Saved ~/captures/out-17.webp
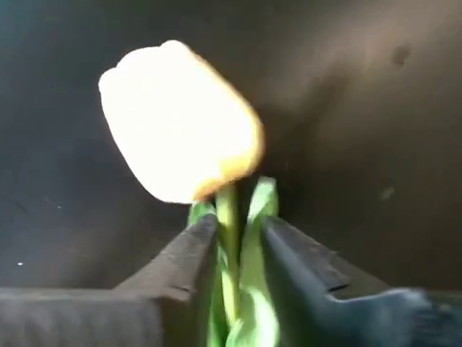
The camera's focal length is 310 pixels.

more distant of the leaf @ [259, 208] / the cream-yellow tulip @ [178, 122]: leaf
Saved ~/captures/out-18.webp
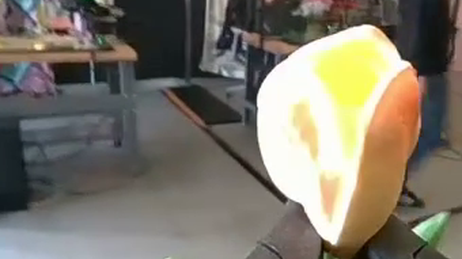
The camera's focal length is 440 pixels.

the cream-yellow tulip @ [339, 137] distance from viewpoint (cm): 7.4
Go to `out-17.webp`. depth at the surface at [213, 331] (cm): 10.4
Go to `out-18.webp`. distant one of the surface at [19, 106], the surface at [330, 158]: surface at [19, 106]
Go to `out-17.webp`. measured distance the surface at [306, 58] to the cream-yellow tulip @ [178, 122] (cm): 5.1
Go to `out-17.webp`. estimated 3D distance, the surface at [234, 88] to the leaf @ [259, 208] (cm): 4.1
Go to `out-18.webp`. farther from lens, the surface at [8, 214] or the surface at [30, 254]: surface at [8, 214]
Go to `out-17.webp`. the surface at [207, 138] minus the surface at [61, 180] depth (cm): -2.7
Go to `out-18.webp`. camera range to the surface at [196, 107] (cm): 471.7
